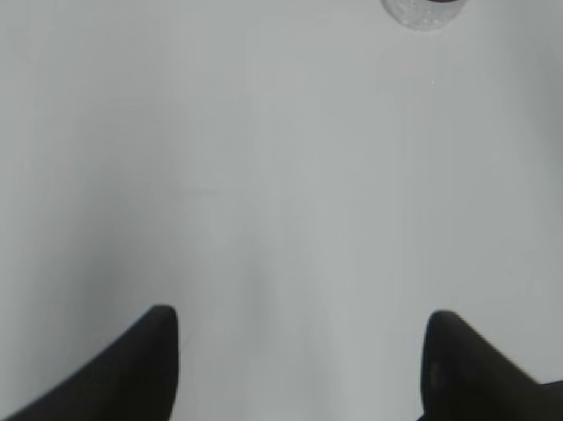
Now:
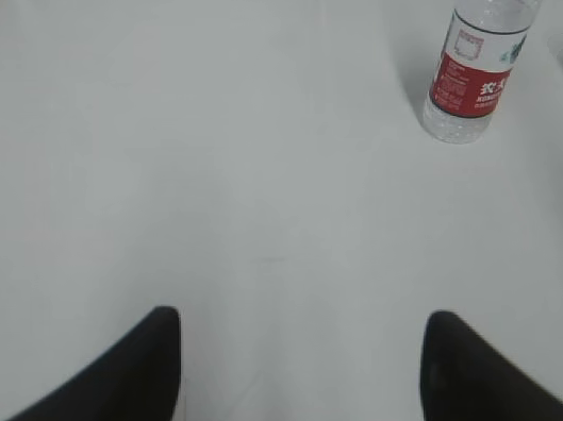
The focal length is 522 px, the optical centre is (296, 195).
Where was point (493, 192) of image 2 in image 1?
[462, 96]
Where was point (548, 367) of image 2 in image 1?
[507, 303]
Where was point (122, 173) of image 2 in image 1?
[11, 82]
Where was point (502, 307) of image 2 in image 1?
[464, 238]
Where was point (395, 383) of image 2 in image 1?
[347, 331]
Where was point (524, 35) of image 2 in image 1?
out of view
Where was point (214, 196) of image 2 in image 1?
[132, 110]
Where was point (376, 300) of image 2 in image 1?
[328, 237]
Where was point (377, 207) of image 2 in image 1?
[330, 120]
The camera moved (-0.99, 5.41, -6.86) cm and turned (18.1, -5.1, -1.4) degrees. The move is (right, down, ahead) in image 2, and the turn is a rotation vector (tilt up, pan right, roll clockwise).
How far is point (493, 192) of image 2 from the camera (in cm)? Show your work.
Same point in image 1: (462, 96)
Lens distortion: small
Without the rotation = (462, 96) rotated by (-18.1, 5.1, 1.4) degrees = (514, 267)
Disparity in y = 267 - 192 = 75 px
Pixels from centre = 267 - 195 = 72 px
Depth = (focal length * move down - pixels from centre * move ahead) / disparity = (522 * 5.41 - 72 * (-6.86)) / 75 = (2824.02 - (-493.92)) / 75 = 3317.94 / 75 = 44.2 cm
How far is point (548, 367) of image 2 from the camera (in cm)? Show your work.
Same point in image 1: (507, 303)
Lens distortion: small
Without the rotation = (507, 303) rotated by (-18.1, 5.1, 1.4) degrees = (591, 511)
Disparity in y = 511 - 367 = 144 px
Pixels from centre = 511 - 195 = 316 px
Depth = (focal length * move down - pixels from centre * move ahead) / disparity = (522 * 5.41 - 316 * (-6.86)) / 144 = (2824.02 - (-2167.76)) / 144 = 4991.78 / 144 = 34.7 cm
